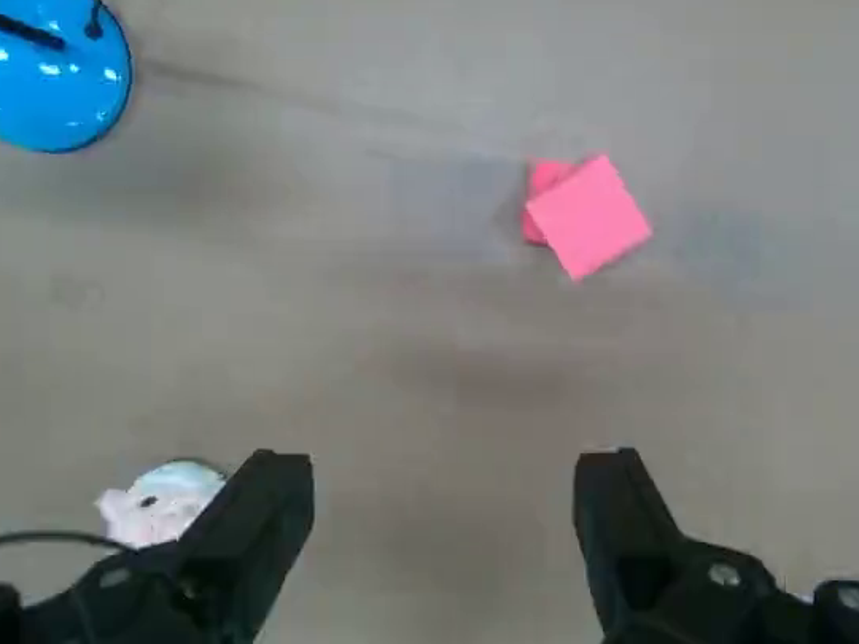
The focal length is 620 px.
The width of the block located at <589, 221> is 62 mm.
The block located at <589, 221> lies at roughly 394 mm from the camera.
